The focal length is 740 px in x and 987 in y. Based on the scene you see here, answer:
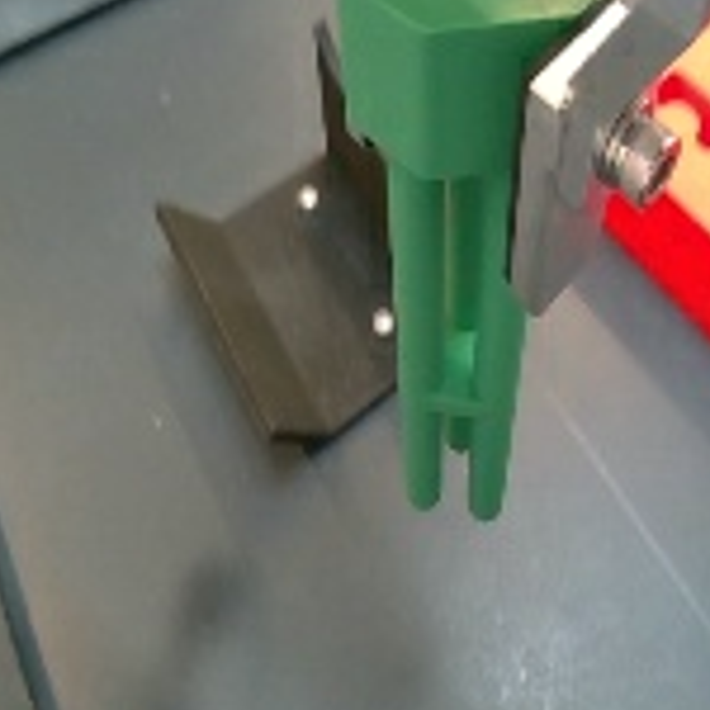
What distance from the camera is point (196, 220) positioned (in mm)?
397

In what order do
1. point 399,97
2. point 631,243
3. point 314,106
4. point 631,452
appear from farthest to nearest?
point 314,106, point 631,243, point 631,452, point 399,97

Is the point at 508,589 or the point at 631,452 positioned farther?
the point at 631,452

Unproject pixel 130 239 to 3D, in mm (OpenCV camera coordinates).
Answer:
(-123, -48, 420)

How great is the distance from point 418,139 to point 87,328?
1.033ft

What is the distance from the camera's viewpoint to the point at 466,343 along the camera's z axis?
189mm

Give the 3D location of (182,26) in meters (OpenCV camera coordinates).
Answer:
(-0.112, -0.162, 0.491)

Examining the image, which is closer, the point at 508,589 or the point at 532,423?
the point at 508,589

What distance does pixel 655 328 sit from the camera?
0.373m

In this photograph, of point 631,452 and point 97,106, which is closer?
point 631,452

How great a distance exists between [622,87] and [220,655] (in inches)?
10.77

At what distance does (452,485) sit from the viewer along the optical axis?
1.133 ft

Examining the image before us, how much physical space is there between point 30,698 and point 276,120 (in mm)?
263

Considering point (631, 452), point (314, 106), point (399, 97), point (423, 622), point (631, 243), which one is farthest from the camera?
point (314, 106)

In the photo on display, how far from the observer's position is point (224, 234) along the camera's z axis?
0.409 m

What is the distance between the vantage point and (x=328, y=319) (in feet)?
1.252

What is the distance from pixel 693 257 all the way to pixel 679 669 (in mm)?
148

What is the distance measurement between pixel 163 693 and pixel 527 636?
0.155 m

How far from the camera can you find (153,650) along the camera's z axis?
328mm

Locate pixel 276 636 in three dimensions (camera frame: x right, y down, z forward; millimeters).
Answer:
(-33, 91, 326)

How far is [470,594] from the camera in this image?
0.326m

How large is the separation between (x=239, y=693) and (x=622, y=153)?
0.872 feet

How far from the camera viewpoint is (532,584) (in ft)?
1.067
